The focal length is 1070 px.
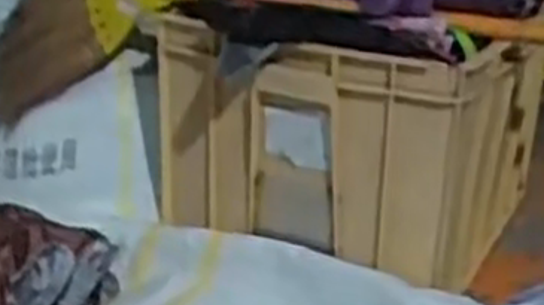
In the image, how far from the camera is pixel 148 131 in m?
1.412

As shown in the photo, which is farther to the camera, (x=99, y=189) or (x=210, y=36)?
(x=99, y=189)

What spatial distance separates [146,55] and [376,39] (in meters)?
0.345

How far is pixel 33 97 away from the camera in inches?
58.10

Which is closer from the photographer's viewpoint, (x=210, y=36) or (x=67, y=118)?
(x=210, y=36)

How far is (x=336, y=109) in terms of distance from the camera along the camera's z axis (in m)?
1.297

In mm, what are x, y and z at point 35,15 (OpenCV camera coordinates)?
(-308, -178, 1411)

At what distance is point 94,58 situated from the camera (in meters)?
1.442

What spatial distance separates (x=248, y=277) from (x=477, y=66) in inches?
15.91

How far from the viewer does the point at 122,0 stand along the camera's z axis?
4.567ft

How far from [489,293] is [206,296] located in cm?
40.6

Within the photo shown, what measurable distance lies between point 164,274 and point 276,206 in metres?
0.169

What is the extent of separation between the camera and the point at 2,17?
4.799ft

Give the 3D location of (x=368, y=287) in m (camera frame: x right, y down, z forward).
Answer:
(0.117, 0.164, 1.282)

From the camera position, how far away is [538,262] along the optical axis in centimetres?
151.1

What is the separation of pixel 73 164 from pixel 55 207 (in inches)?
2.74

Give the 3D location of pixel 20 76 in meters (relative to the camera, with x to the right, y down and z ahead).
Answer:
(-0.338, -0.102, 1.458)

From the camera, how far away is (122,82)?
1.443 metres

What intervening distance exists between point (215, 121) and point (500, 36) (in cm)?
36.5

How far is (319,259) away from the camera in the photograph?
1.339m
